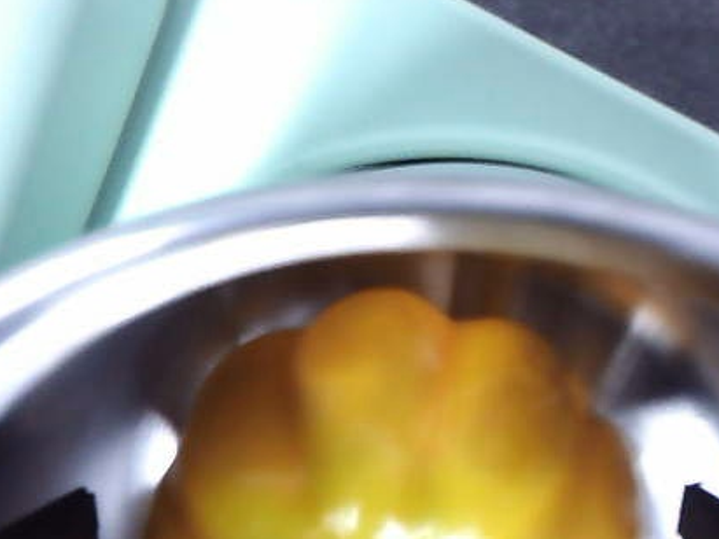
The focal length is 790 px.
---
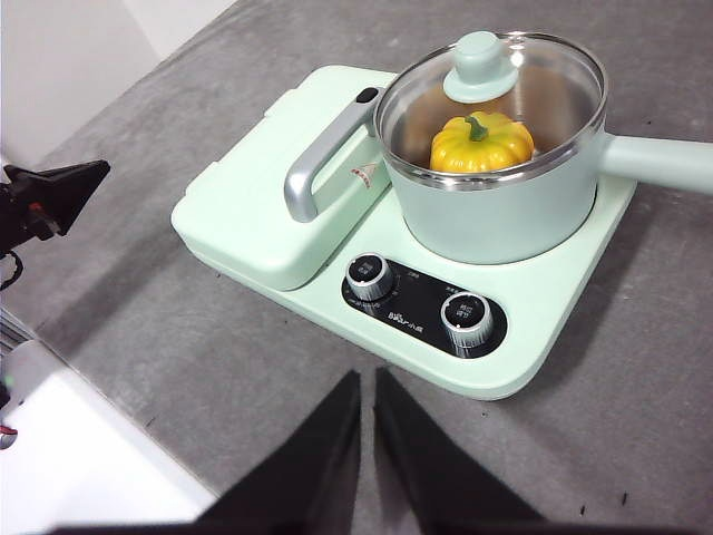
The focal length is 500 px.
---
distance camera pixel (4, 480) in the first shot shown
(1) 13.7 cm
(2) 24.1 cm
(1) 13.7 cm
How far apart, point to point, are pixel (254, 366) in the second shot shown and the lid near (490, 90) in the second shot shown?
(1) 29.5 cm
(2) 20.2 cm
(1) 29.5 cm
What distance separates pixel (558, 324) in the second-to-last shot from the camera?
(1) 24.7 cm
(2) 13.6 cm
(2) 13.6 cm
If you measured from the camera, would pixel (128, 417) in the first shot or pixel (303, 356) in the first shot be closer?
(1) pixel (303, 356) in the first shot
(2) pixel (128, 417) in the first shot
(1) pixel (303, 356) in the first shot
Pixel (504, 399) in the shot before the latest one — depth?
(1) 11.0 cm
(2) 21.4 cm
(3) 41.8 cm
(1) 11.0 cm
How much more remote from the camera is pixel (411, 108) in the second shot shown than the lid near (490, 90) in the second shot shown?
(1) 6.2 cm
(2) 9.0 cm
(1) 6.2 cm
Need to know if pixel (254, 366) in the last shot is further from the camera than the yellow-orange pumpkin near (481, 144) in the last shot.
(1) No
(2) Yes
(2) Yes
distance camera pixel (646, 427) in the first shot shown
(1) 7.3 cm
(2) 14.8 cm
(2) 14.8 cm
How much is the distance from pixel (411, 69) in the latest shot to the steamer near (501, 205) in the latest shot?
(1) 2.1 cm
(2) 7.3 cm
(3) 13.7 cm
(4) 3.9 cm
(3) 13.7 cm
